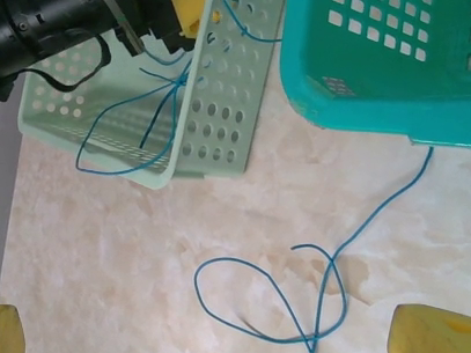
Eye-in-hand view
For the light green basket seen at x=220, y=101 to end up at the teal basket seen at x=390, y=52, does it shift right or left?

Right

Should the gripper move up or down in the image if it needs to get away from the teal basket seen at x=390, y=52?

Down

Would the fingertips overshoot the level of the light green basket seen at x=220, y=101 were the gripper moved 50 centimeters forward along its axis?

Yes

